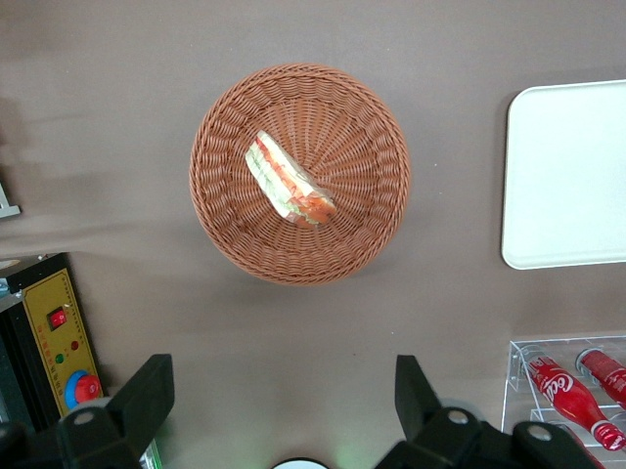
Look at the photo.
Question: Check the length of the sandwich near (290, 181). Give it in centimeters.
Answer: 14.5

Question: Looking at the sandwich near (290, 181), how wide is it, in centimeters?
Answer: 5.5

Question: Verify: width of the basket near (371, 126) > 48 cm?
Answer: no

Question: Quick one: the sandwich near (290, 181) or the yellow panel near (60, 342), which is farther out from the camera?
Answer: yellow panel

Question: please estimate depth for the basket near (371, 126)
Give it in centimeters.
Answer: 51.1

